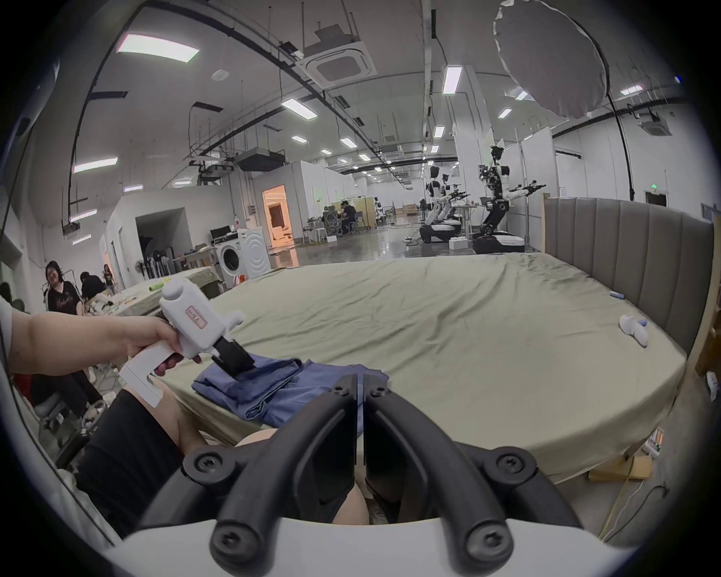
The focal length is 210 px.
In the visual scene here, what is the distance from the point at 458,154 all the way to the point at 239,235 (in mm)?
6103

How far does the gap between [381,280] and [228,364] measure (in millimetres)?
732

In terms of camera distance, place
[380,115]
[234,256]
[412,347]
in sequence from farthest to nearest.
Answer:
[380,115], [234,256], [412,347]

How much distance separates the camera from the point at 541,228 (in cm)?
233.6

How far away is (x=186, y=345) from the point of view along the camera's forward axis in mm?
256

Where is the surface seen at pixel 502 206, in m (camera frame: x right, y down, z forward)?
(1.822, -1.063, 2.229)

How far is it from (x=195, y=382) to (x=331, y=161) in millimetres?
9444

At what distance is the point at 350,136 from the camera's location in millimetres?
7163

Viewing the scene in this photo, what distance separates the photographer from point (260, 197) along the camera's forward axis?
7.49m

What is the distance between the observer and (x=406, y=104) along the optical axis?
581.8 centimetres

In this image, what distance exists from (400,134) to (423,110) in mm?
1480

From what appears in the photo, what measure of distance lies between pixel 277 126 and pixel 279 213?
3687 mm

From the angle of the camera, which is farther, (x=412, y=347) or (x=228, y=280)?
(x=228, y=280)

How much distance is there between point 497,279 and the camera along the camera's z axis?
2.424 feet

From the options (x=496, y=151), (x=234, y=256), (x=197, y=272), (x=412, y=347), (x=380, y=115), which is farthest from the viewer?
(x=380, y=115)

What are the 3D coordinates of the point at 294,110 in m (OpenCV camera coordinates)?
(-1.458, -3.979, 3.522)

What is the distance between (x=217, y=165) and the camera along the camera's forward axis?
5655 millimetres

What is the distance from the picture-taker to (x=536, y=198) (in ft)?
7.50

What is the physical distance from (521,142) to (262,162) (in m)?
7.49

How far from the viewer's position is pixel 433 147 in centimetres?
699.9

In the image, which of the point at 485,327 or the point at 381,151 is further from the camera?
the point at 381,151

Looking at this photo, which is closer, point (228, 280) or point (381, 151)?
point (228, 280)

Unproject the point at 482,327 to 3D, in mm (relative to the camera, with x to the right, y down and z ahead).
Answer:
(307, 96, 477)
